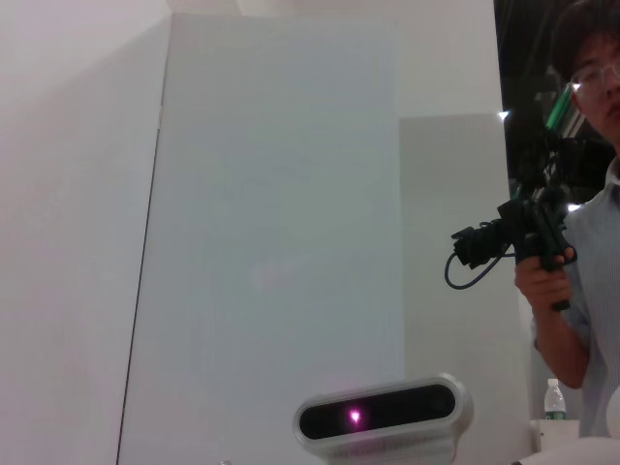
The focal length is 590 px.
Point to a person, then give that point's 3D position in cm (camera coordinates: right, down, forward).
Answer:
[581,271], at (45.8, 6.0, 98.2)

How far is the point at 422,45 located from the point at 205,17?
141.7cm

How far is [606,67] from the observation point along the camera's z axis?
0.907 m

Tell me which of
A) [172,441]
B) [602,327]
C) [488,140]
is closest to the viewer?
[172,441]

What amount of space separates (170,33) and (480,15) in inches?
64.33

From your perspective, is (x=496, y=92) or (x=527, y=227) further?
(x=496, y=92)

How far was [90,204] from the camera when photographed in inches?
28.05

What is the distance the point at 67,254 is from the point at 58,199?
6.3cm

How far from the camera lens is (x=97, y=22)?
0.741 m

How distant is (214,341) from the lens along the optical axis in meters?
0.812

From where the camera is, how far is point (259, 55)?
974 mm

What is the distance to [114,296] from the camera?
76.5 centimetres

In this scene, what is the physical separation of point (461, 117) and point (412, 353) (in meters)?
0.854

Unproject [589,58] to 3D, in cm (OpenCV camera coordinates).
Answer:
(44.4, -27.5, 92.6)

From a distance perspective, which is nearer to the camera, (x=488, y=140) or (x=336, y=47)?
(x=336, y=47)

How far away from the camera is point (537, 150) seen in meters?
1.366

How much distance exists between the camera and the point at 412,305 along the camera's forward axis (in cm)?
189.0

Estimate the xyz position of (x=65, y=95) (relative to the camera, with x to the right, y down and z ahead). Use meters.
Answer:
(-0.266, -0.156, 0.665)
